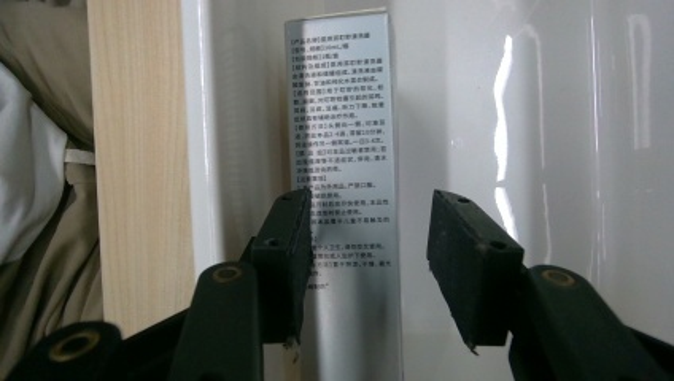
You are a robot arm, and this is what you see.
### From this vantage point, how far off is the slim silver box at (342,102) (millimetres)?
98 millimetres

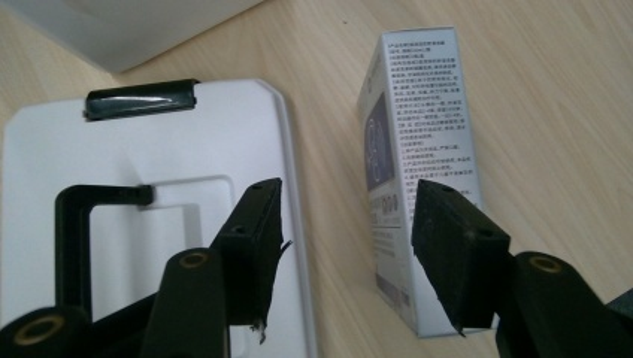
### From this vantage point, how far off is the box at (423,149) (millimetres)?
142 millimetres

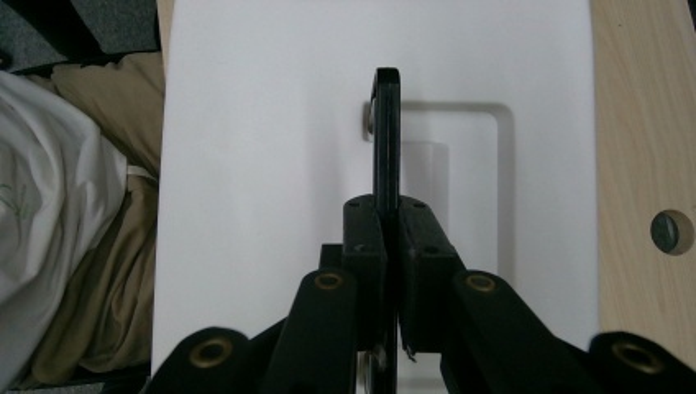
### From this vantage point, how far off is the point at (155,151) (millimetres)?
463 millimetres

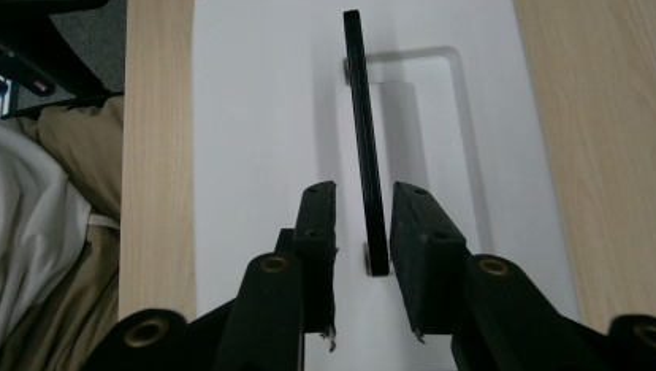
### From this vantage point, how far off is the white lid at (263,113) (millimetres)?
185 millimetres

